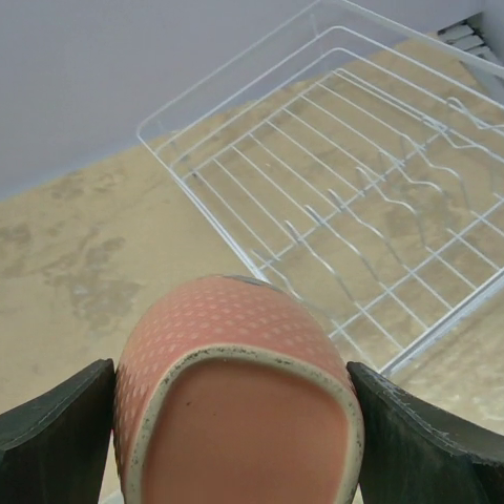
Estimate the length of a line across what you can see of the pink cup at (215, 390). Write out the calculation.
Physical size ≈ 6.1 cm
Opposite edges: (116, 390), (354, 390)
Size in pixels = 354 − 116 = 238 px
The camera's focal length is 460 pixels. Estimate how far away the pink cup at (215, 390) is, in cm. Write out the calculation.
Depth = focal length × physical size ÷ size in pixels = 460 × 6.1 ÷ 238 = 11.8 cm
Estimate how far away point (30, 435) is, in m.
0.080
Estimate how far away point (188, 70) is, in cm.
65.0
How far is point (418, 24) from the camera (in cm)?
65.4
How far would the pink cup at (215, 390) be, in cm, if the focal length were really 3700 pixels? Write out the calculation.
Depth = focal length × physical size ÷ size in pixels = 3700 × 6.1 ÷ 238 = 94.8 cm
